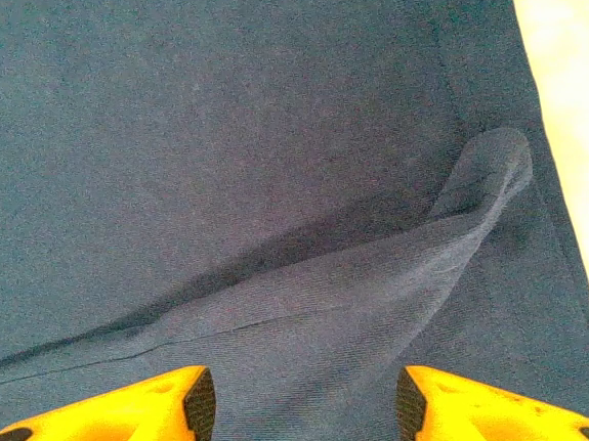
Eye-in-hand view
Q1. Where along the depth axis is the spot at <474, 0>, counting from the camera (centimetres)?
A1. Looks like 13.6 cm.

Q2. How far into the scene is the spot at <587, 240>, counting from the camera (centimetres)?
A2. The camera is 12.9 cm from the spot at <587, 240>.

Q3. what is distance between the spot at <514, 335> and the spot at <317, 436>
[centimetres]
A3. Close to 8.3 cm.

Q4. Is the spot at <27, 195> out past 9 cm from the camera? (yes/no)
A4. yes

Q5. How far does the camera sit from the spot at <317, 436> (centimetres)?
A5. About 15.4 cm.

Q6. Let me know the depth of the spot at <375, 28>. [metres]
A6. That's 0.145 m.

